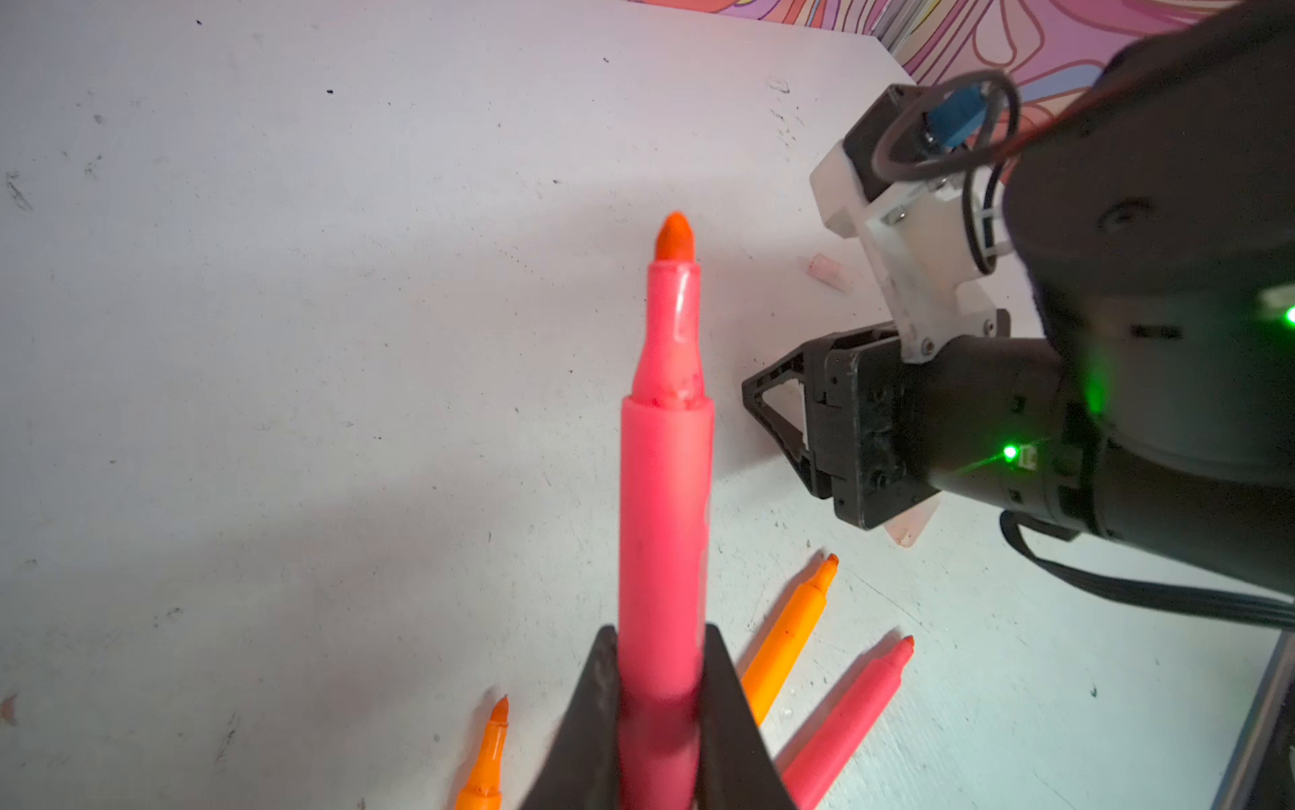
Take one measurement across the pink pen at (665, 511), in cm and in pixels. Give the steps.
Actual size ≈ 1.3 cm
Endpoints: (620, 510), (707, 512)
Size in the image = sqrt((707 - 620)^2 + (512 - 510)^2) = 87 px
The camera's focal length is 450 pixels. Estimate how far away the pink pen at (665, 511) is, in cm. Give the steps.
Depth = focal length * actual size / size in the image = 450 * 1.3 / 87 = 6.7 cm
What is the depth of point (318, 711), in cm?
15.4
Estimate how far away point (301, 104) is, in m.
0.266
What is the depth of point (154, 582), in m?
0.155
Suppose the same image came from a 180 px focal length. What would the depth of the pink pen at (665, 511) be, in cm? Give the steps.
Depth = focal length * actual size / size in the image = 180 * 1.3 / 87 = 2.7 cm
